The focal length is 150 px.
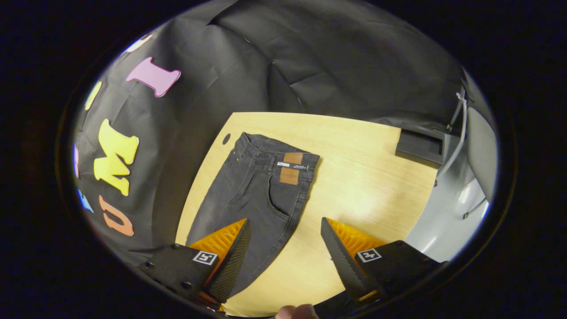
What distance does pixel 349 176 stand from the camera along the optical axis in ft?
0.668

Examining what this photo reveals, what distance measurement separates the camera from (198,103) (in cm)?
53.0

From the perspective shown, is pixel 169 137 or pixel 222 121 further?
pixel 222 121

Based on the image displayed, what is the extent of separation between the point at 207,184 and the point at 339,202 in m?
0.491

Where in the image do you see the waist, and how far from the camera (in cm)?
[276,155], 28.7 cm

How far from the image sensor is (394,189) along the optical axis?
151 millimetres

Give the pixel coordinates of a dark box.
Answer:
(418,146)

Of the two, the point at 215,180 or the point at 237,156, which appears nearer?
the point at 237,156

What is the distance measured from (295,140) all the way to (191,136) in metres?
0.557

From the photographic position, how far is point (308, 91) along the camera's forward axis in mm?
799

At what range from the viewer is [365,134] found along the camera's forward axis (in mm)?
212

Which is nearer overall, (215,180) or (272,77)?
(215,180)

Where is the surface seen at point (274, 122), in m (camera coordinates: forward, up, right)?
(0.377, 0.130, -0.028)

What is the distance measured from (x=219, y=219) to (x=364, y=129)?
0.433 metres

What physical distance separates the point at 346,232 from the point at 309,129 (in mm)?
241

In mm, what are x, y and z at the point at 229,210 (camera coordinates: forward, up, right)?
(333, -140, -147)

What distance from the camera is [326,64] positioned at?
0.557 meters

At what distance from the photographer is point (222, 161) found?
48.7 cm

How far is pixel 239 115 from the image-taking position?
1.903 feet
